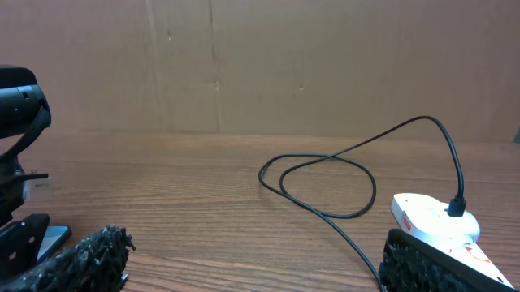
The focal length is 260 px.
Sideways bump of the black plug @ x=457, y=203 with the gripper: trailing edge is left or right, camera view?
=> left
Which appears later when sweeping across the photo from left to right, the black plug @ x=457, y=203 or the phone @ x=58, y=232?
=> the black plug
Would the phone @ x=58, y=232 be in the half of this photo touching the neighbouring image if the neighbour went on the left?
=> yes
